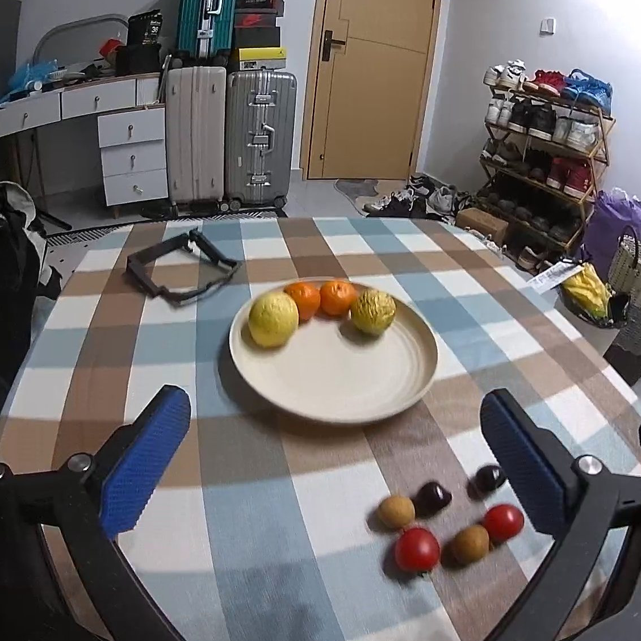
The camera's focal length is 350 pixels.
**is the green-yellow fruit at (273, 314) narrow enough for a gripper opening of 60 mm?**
yes

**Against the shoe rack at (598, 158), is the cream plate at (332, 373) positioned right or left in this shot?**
left

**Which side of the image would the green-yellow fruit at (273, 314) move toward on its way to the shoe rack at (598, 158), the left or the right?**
right

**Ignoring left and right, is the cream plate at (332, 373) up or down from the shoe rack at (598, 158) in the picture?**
down

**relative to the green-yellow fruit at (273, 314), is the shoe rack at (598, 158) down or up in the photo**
up

